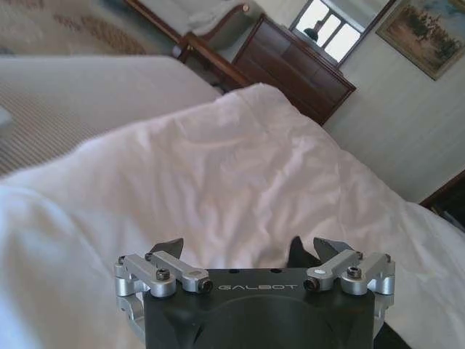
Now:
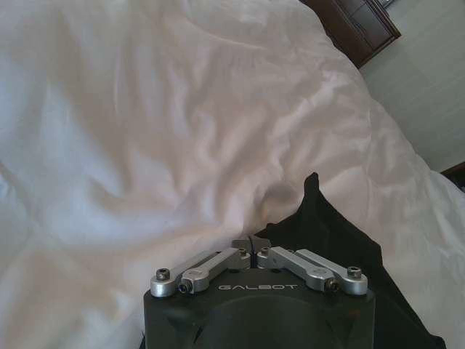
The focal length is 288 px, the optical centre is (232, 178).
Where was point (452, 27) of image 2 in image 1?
[397, 76]
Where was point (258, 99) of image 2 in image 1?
[243, 183]
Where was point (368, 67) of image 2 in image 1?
[333, 119]
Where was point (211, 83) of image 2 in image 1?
[208, 182]
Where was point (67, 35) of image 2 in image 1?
[126, 183]
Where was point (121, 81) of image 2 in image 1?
[156, 201]
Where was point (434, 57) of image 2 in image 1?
[390, 101]
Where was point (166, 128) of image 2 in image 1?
[185, 224]
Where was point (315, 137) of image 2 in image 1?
[292, 202]
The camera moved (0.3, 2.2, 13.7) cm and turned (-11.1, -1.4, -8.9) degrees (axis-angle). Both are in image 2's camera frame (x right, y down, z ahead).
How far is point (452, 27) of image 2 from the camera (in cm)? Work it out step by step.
Same point in image 1: (397, 76)
Lens distortion: small
With the camera's turn undone = (397, 76) rotated by (11.1, 1.4, 8.9) degrees = (441, 37)
Shift in x = 441 − 452 = -11 px
Pixels from centre = 441 − 232 = 209 px
Depth = (focal length × move right − pixels from centre × move ahead) / shift = (288 × 0.3 − 209 × 13.7) / (-11) = (86.4 − 2863.3) / (-11) = -2776.9 / (-11) = 252.4 cm
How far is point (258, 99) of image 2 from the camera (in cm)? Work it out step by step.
Same point in image 1: (243, 183)
Lens distortion: small
With the camera's turn undone = (243, 183) rotated by (11.1, 1.4, 8.9) degrees = (254, 129)
Shift in y = 129 − 99 = 30 px
Pixels from centre = 129 − 178 = -49 px
Depth = (focal length × move down − pixels from centre × move ahead) / shift = (288 × 2.2 − (-49) × 13.7) / 30 = (633.6 − (-671.3)) / 30 = 1304.9 / 30 = 43.5 cm
